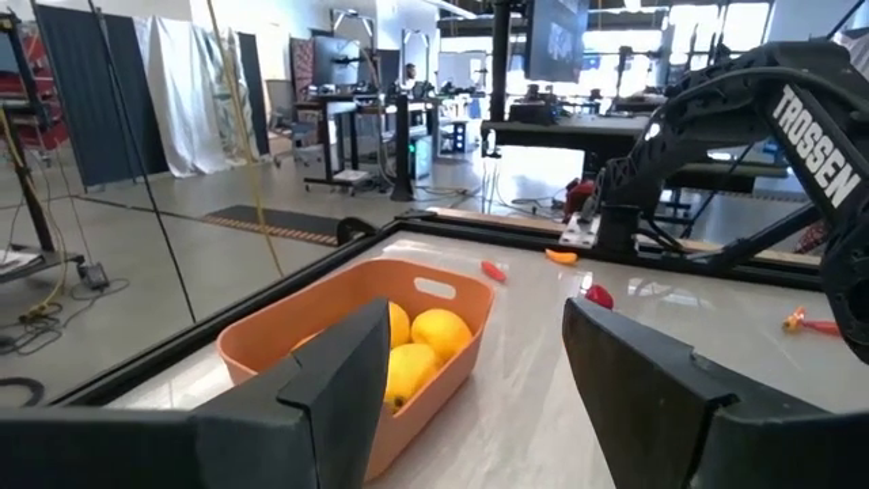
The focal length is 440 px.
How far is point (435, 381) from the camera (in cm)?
31.6
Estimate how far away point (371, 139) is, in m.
5.174
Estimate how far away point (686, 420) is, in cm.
6.2
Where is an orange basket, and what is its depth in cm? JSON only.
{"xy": [421, 287], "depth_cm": 44.8}
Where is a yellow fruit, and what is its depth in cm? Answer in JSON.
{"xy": [439, 330], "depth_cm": 38.4}
